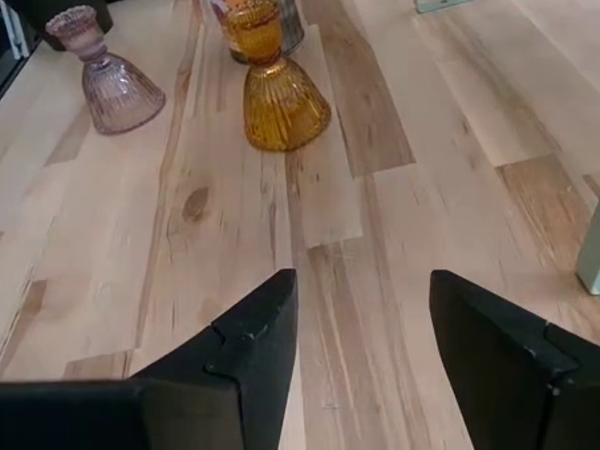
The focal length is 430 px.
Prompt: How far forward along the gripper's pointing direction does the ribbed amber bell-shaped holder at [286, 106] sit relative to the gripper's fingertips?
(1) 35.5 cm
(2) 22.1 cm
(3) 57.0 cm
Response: (2) 22.1 cm

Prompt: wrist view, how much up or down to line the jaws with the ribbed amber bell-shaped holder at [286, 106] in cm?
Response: 1.9 cm up

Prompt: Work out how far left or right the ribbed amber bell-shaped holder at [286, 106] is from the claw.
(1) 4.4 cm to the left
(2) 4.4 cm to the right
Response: (1) 4.4 cm to the left

